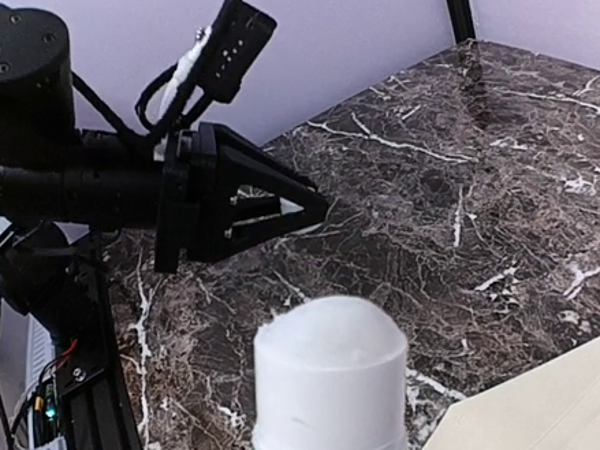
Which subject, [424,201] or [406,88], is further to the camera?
[406,88]

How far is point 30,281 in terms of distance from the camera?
0.402 metres

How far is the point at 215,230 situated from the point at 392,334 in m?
0.206

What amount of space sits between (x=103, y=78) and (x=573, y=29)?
2.225 ft

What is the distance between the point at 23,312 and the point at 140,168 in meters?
0.282

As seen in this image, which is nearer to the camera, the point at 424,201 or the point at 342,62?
the point at 424,201

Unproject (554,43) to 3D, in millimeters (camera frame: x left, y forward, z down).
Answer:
(-393, 621, -289)

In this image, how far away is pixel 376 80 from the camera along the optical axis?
30.55 inches

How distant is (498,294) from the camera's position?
0.340 m

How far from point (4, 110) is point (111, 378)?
319mm

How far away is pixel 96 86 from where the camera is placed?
584 mm

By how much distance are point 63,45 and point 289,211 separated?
0.543ft

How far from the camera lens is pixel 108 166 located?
241mm

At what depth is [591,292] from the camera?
30.7cm

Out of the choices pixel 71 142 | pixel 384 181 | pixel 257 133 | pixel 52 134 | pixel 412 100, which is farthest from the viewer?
pixel 257 133

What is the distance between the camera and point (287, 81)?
70.7cm

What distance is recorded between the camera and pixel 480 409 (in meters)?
0.273

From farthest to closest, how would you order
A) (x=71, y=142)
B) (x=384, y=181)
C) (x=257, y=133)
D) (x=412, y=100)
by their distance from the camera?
(x=257, y=133)
(x=412, y=100)
(x=384, y=181)
(x=71, y=142)

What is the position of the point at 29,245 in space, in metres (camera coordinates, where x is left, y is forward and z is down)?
(0.263, 0.404, 0.018)

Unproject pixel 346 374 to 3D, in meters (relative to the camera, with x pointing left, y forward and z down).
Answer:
(-0.006, 0.057, 0.019)

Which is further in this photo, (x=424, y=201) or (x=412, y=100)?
(x=412, y=100)

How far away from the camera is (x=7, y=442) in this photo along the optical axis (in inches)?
14.77

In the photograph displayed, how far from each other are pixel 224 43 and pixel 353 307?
0.193 m
